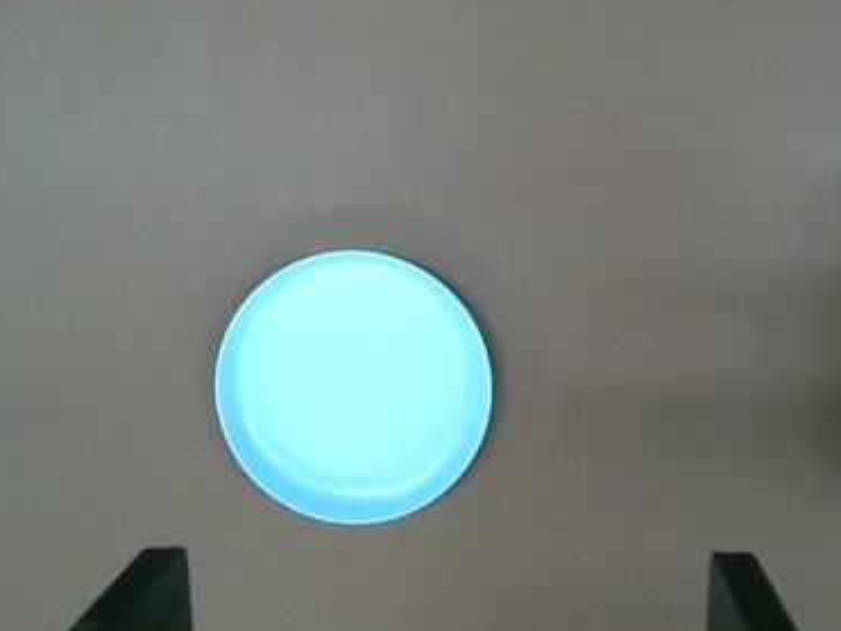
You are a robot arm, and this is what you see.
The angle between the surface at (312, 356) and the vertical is 89 deg.
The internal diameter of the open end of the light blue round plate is 17 centimetres.
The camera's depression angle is 81 deg.
